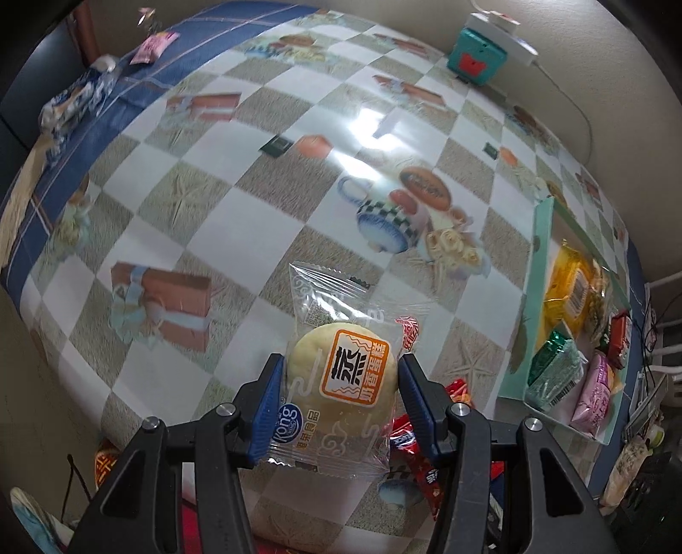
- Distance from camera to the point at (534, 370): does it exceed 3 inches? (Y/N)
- Y
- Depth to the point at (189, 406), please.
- 14.0 centimeters
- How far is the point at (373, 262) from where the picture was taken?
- 18.5 centimeters
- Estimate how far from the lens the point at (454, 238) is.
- 20.1 centimeters
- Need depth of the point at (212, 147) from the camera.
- 18.1 centimeters
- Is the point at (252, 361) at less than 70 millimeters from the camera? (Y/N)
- N
